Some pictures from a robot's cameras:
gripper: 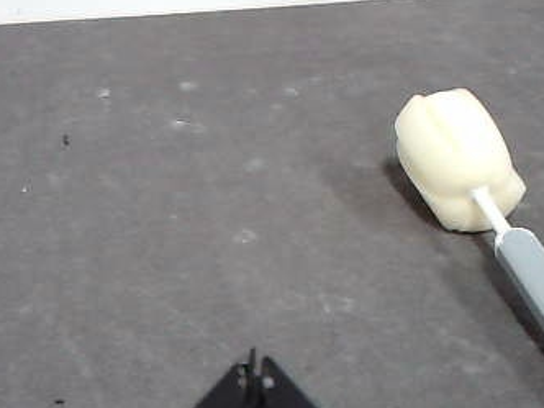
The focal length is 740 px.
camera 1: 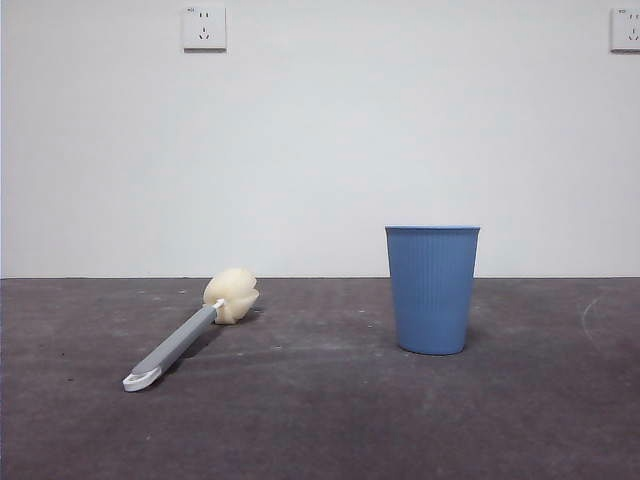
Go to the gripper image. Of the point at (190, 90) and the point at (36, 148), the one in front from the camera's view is the point at (36, 148).
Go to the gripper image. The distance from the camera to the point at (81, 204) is 17 inches.
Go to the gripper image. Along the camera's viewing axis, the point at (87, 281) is 14 inches out.
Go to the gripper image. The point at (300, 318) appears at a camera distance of 13 inches.
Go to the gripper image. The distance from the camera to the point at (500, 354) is 12 inches.
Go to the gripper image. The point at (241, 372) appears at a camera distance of 5 inches.
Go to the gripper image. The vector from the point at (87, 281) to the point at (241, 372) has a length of 10 inches.
